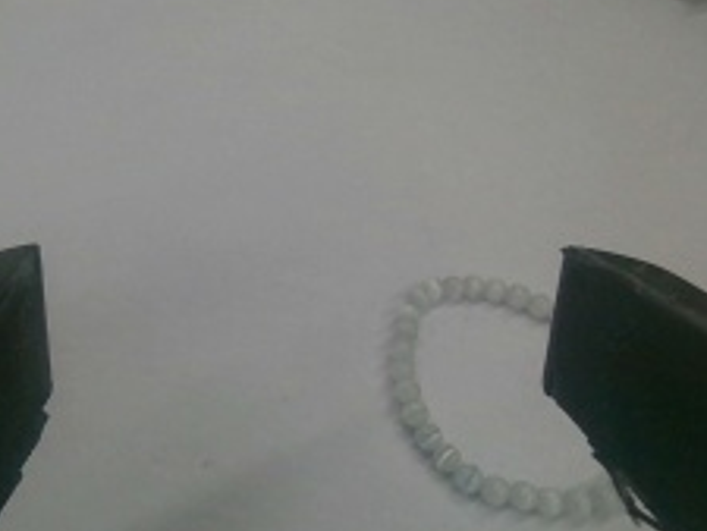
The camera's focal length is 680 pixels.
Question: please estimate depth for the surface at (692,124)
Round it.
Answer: 0.26 m.

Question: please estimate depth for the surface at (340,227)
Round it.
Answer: 0.20 m.

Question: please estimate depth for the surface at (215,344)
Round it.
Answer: 0.16 m.

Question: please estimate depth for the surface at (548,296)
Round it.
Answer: 0.19 m.

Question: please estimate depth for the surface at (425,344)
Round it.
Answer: 0.18 m.

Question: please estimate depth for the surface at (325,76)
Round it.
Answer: 0.24 m.

